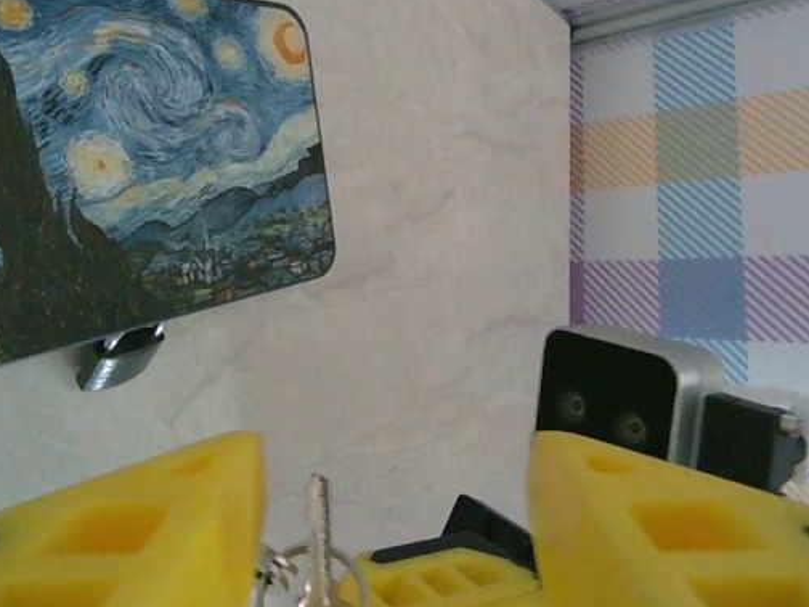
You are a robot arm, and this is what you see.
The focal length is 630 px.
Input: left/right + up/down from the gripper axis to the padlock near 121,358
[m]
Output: Move the gripper 0.116 metres to the left and 0.096 metres down.
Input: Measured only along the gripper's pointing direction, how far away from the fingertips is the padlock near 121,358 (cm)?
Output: Estimated 14.8 centimetres.
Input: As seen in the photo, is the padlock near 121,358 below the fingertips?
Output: No.
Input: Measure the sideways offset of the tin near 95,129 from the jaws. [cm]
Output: 10.3 centimetres to the left, roughly.
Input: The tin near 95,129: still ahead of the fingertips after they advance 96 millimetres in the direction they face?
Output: Yes.
